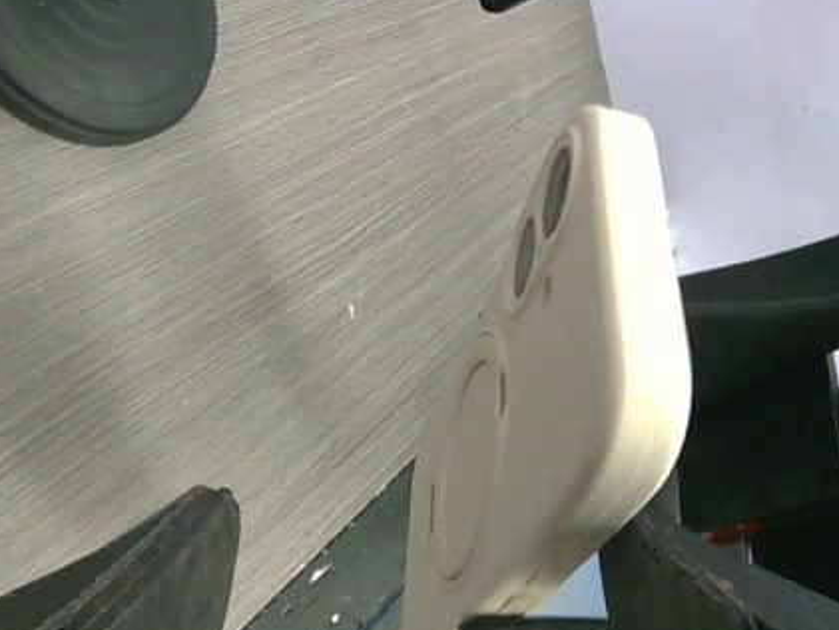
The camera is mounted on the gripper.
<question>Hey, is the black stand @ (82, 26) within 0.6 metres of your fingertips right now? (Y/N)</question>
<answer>Y</answer>
